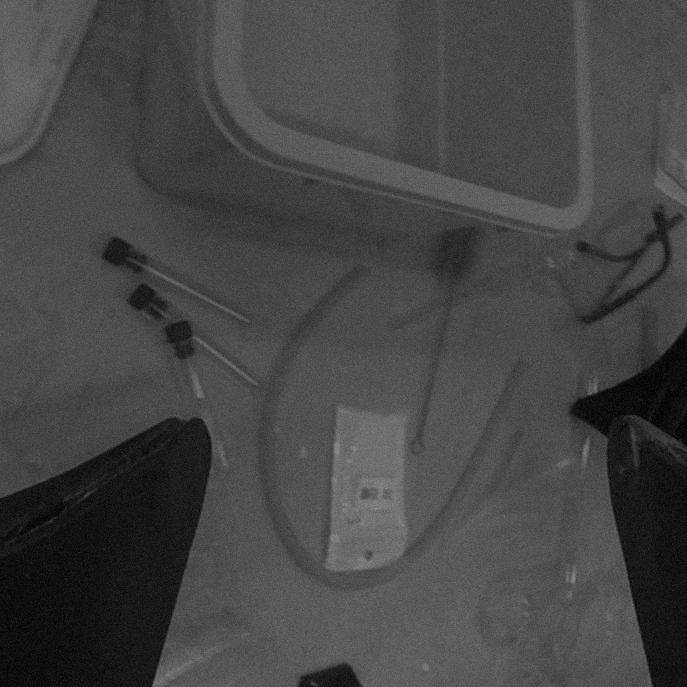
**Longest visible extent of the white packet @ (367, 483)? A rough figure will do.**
It measures roughly 10 centimeters.

